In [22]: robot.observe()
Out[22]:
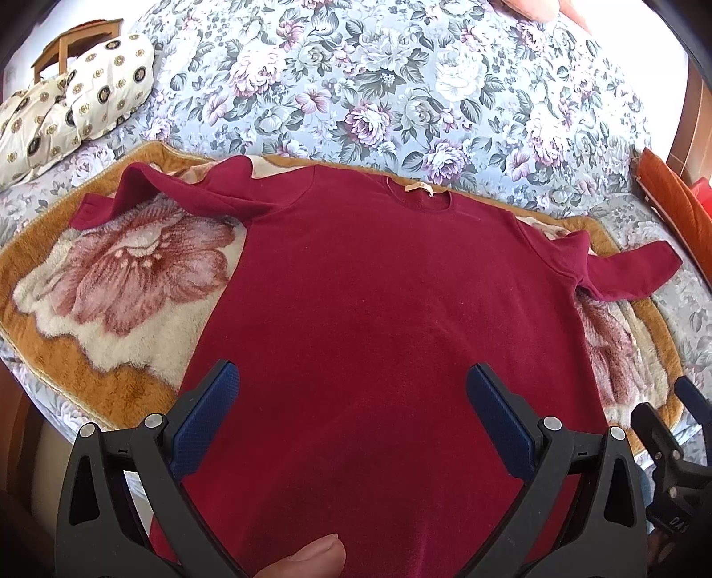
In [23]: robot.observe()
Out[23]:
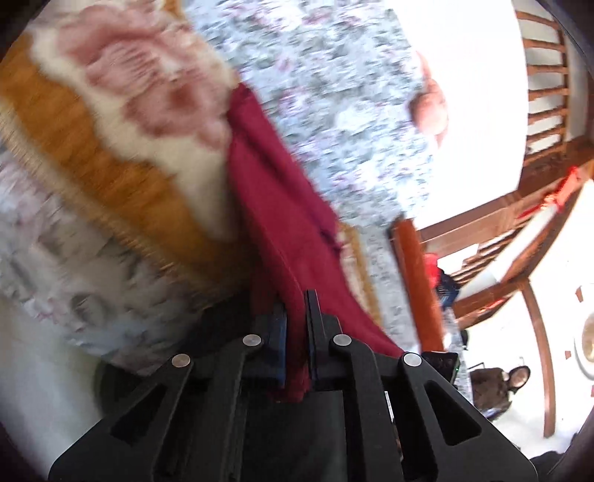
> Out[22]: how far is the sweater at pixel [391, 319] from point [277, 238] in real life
13.8 cm.
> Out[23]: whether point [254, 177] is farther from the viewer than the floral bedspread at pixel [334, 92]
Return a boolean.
False
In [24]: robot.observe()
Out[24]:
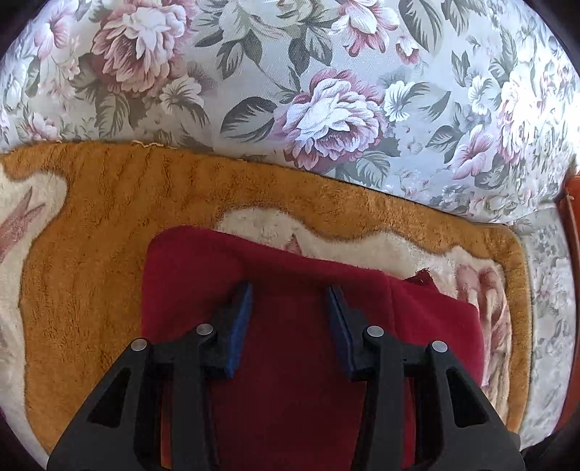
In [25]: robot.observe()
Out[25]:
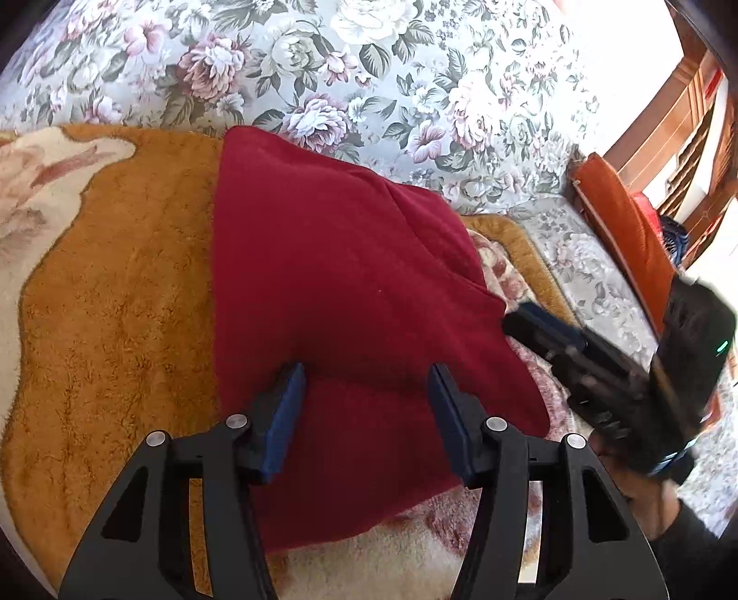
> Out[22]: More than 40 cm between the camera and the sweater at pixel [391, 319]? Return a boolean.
False
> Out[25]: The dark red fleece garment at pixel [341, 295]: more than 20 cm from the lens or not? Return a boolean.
False
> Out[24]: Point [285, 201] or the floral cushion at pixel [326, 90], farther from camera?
Point [285, 201].
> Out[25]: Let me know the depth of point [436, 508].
13.3 cm.
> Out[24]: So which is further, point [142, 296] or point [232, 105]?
Point [232, 105].
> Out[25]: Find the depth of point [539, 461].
6.2 cm.
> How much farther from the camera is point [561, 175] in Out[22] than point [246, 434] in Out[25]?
35.1 cm.
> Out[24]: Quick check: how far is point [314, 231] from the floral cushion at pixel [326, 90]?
10.2 cm.
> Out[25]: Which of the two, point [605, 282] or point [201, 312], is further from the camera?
Point [605, 282].
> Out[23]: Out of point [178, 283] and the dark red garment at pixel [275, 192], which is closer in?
Point [178, 283].
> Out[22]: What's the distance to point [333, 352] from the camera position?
18.8 cm.
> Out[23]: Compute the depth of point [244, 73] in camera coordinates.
41.9 cm.
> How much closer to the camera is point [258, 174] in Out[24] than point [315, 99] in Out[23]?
35.7 cm.
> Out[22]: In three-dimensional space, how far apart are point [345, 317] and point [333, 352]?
3.3 cm.
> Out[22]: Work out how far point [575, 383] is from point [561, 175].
47.4 cm.
